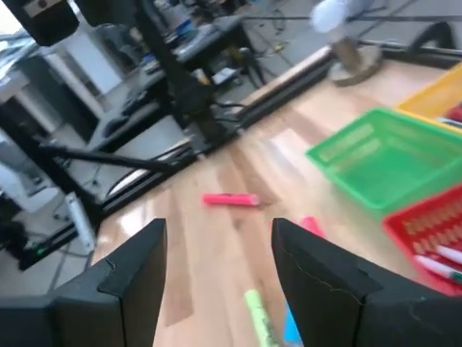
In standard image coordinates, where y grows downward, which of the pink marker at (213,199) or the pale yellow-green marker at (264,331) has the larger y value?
the pale yellow-green marker
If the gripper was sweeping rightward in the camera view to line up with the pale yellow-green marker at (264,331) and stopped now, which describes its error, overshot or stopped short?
stopped short
